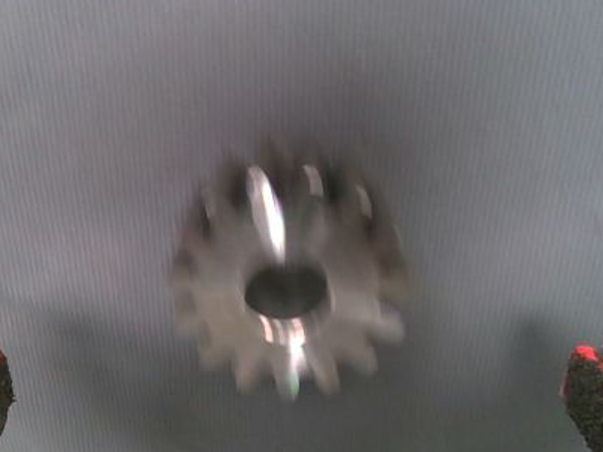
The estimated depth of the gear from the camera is 101 mm.
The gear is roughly 39 mm across.
